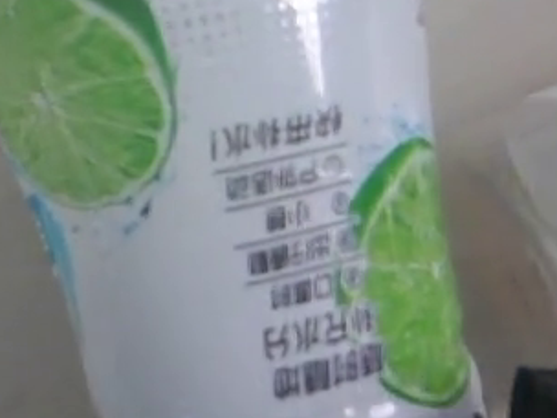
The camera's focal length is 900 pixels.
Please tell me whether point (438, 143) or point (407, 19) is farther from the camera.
Point (438, 143) is farther.
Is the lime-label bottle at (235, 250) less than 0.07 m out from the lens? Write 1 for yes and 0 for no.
0
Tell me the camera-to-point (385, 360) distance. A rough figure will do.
Approximately 0.12 m.
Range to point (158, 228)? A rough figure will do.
Around 0.11 m.
